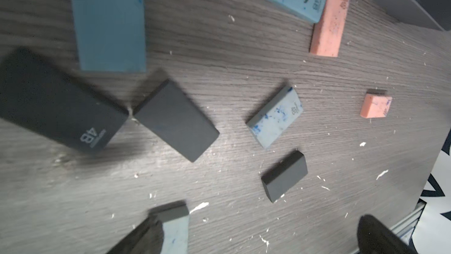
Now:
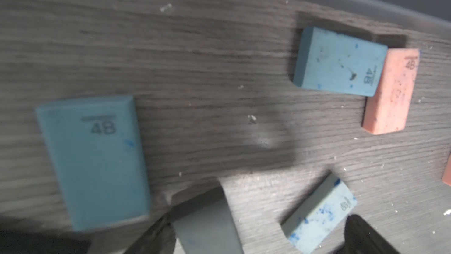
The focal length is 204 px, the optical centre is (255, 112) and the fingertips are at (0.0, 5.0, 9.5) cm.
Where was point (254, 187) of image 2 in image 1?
[228, 82]
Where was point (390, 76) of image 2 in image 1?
[330, 9]
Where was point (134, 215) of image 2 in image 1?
[134, 70]
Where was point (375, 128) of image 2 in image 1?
[318, 50]
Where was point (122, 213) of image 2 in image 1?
[125, 64]
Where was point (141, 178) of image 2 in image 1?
[143, 37]
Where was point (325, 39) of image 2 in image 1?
out of view
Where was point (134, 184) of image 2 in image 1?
[137, 39]
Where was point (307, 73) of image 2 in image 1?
out of view
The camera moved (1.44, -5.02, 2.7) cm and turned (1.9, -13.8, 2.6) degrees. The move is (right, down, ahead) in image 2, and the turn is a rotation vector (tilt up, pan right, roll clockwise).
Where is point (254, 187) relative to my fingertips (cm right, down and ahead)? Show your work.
Same point in image 1: (228, 82)
Lens distortion: small
With the camera's turn undone = (228, 82) rotated by (-1.9, 13.8, -2.6) degrees = (276, 89)
Parallax in y = 89 - 187 = -98 px
Pixels from centre = 89 - 112 = -23 px
Depth = (focal length × move down - pixels from centre × move ahead) / parallax = (204 × (-5.02) - (-23) × 2.7) / (-98) = (-1024.08 - (-62.1)) / (-98) = -961.98 / (-98) = 9.8 cm
Right of the camera ≈ -0.1 cm
Down from the camera ≈ 3.4 cm
Offset = (right, down, depth) - fingertips = (-0.1, 3.4, 9.8) - (0.0, 5.0, 9.5) = (-0.1, -1.6, 0.3) cm
Between the fingers? maybe
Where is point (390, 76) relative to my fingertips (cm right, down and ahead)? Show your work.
Same point in image 1: (330, 9)
Lens distortion: small, but non-square pixels can throw off triangulation
Estimated depth ≈ 10.5 cm
Right of the camera ≈ 6.9 cm
Down from the camera ≈ -1.7 cm
Offset = (right, down, depth) - fingertips = (6.9, -1.7, 10.5) - (0.0, 5.0, 9.5) = (6.9, -6.7, 1.0) cm
Between the fingers? no
